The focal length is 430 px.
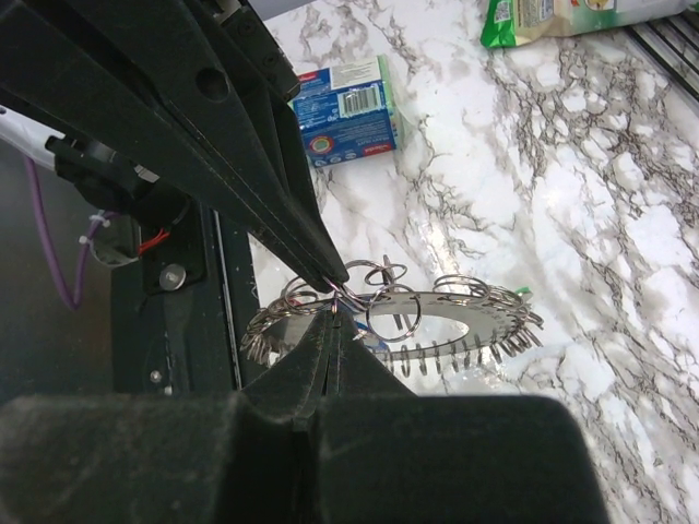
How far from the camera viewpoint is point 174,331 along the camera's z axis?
430 mm

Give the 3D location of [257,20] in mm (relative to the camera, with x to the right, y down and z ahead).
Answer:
(-33, -84, 145)

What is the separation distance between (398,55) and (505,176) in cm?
20.5

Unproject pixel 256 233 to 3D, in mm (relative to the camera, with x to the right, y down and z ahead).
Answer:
(-32, -10, 144)

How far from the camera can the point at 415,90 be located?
476mm

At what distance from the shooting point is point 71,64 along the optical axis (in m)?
0.103

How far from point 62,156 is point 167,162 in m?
0.287

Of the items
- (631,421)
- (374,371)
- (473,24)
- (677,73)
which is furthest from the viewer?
(473,24)

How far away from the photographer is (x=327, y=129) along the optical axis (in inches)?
16.12

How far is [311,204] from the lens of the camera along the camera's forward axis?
0.170m

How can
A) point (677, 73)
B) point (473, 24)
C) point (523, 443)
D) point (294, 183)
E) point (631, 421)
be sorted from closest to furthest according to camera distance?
point (523, 443)
point (294, 183)
point (631, 421)
point (677, 73)
point (473, 24)

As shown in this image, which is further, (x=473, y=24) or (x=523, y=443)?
(x=473, y=24)

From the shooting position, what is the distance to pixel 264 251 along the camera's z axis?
442 millimetres

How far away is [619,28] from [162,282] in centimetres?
55.0

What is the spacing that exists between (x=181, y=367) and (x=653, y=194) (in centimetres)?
46.3

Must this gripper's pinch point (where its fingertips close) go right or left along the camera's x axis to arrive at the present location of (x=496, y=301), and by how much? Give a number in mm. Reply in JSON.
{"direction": "right", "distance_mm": 69}

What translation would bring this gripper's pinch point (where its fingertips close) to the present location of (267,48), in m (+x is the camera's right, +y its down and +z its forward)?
(-0.025, -0.099, 0.007)

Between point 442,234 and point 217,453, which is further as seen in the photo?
point 442,234

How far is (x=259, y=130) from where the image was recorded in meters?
0.156

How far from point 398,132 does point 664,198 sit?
0.807 ft

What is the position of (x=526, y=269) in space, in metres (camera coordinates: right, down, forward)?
(0.154, 0.004, 0.376)

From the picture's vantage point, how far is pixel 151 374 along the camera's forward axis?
1.363ft

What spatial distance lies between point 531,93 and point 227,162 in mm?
409

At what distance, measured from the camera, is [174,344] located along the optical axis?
42.4 cm

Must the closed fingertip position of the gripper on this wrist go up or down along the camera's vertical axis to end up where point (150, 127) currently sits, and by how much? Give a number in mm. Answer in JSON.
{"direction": "up", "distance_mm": 58}

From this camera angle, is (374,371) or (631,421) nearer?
(374,371)

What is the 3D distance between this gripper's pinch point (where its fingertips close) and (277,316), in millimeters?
47
